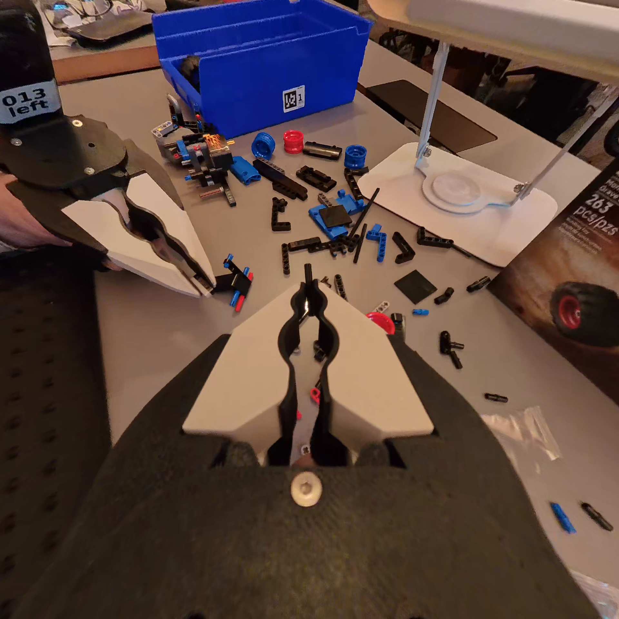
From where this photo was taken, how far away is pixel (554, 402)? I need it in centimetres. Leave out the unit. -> 21.6
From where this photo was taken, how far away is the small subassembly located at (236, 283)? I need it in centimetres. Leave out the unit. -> 25.3
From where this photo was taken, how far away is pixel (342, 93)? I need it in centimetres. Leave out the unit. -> 45.8
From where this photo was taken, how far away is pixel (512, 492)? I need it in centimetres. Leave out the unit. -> 5.3
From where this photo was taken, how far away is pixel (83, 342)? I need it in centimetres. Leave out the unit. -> 22.8
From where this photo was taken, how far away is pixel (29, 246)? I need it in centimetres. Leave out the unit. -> 25.1
